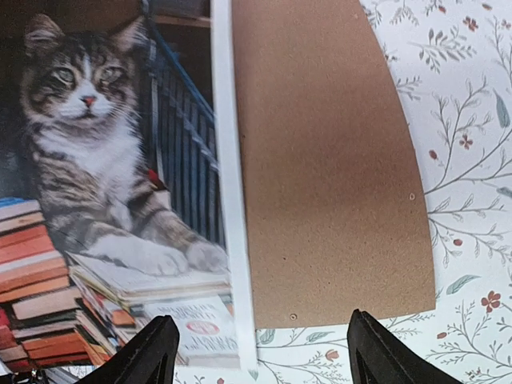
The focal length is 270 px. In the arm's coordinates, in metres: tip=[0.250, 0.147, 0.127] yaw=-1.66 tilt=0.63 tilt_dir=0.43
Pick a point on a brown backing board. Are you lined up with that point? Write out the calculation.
Brown backing board: at (338, 231)
Going straight down, the gripper lands at: (312, 271)
Error right in the image ~ 0.020 m
Error up in the image ~ 0.031 m
Image right, in the arm's axes = (cos(yaw), sin(yaw)) = (cos(-1.66), sin(-1.66)) = (-0.089, -0.996)
Image up, in the arm's axes = (-sin(yaw), cos(yaw)) = (0.996, -0.089)
Move = error right * image right + error up * image up = 0.020 * (-0.089, -0.996) + 0.031 * (0.996, -0.089) = (0.029, -0.023) m
New position = tip + move = (0.250, 0.147) + (0.029, -0.023) = (0.279, 0.124) m
Length of the move = sqrt(0.029**2 + (-0.023)**2) = 0.037 m
Lined up (within 0.02 m)? 0.037 >= 0.02, so no
